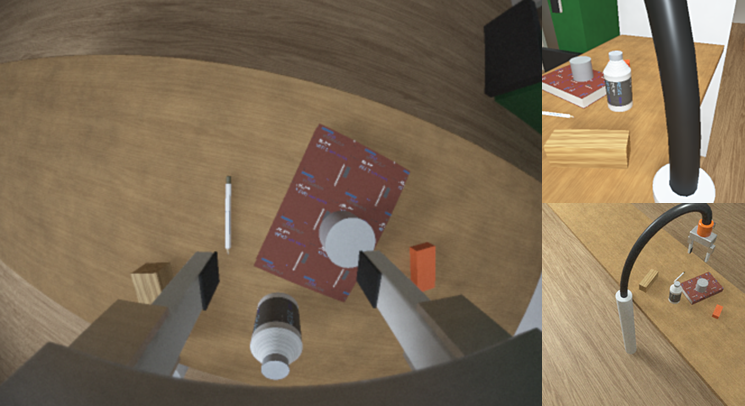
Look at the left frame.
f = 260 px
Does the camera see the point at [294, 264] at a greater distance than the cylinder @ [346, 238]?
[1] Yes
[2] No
1
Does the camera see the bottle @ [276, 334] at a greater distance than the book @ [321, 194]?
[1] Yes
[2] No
2
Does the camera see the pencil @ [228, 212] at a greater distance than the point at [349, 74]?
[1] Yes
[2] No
2
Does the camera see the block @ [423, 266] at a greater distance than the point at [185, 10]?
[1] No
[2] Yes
1
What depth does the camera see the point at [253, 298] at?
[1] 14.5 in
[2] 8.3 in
1
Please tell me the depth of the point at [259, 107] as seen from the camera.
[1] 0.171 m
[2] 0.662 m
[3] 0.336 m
3
